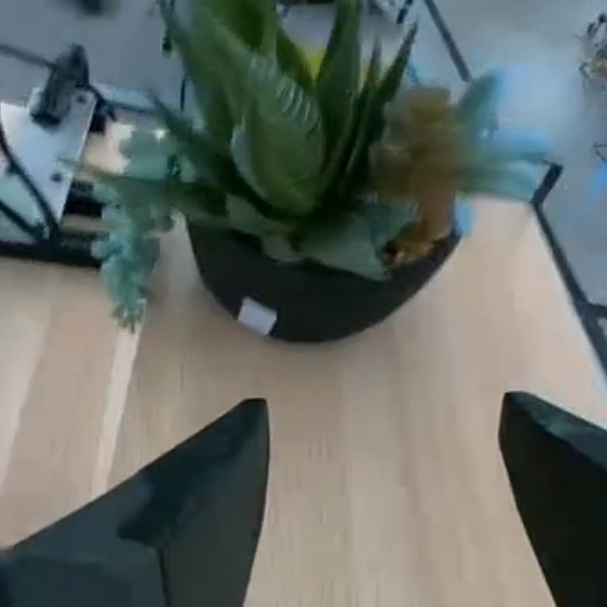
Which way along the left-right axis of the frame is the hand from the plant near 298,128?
Right.
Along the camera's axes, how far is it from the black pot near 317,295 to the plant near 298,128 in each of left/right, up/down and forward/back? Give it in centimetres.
0.5 cm left, 4.8 cm up and 2.9 cm back.
